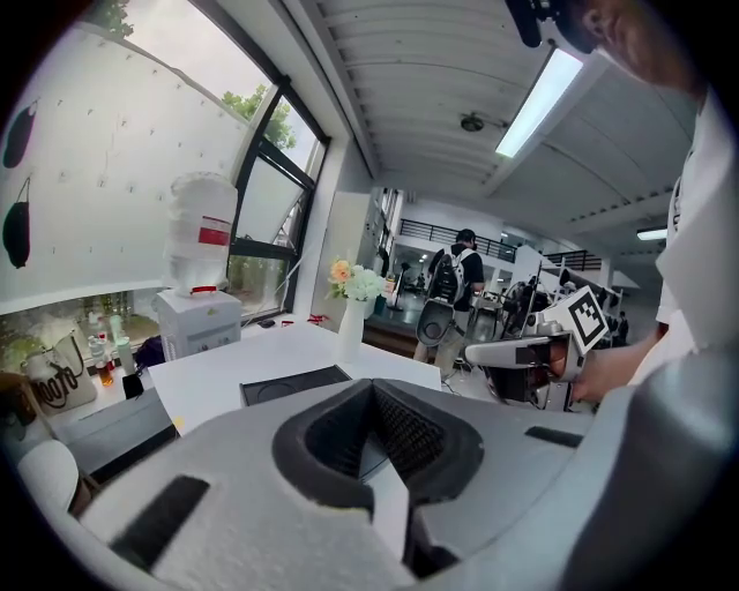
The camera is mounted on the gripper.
When the container at (293, 383) and point (410, 224) are compared by distance to the camera, the closer is the container at (293, 383).
Between point (263, 236) and point (388, 154), the distance is 2.26m.
In camera coordinates, point (263, 236) has a depth of 1.56m.
Point (387, 141) lies at roughly 2.02m from the camera.
